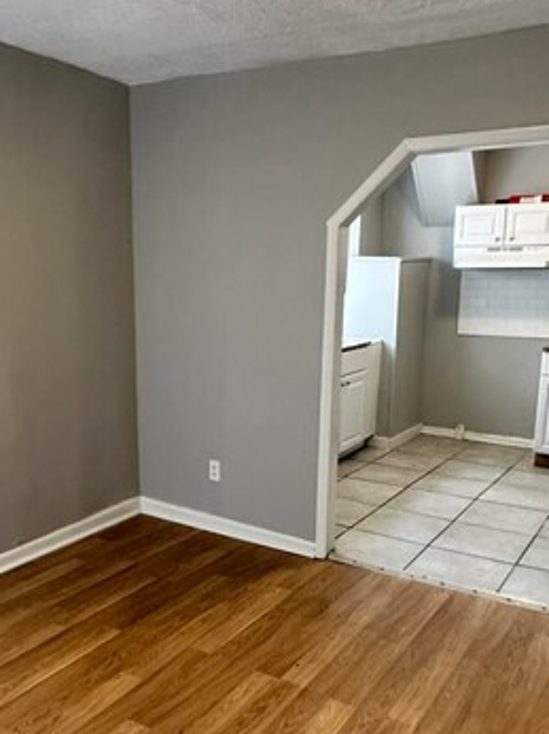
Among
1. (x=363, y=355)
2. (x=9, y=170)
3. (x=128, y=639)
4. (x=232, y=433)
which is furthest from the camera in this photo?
(x=363, y=355)

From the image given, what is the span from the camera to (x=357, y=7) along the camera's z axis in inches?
113

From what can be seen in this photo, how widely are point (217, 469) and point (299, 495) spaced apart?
21.4 inches

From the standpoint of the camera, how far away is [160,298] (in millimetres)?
4106

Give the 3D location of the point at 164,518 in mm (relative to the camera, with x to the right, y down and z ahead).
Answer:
(-683, 938, 4243)

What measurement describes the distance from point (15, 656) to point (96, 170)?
247cm

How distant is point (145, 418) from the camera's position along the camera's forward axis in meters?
4.26

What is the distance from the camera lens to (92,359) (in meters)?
3.90

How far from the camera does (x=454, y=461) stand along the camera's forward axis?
5655 millimetres

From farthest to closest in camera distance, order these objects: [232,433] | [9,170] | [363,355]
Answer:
[363,355] → [232,433] → [9,170]

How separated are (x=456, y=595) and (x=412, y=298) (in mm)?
3166

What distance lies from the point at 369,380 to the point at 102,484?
2.47 meters

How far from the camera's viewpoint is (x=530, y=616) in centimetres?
316

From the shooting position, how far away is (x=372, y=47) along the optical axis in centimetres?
336

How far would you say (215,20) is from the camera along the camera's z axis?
2987 millimetres

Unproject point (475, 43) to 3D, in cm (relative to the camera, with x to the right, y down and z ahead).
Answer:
(81, -130, 319)

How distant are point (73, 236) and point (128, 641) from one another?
2.06 m

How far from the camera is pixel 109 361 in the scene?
159 inches

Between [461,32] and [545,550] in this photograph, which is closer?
[461,32]

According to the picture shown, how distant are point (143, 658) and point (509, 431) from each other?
4.36 m

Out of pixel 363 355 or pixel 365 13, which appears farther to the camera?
pixel 363 355

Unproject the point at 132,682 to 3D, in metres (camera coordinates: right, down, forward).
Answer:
(-0.53, 1.17, 2.52)
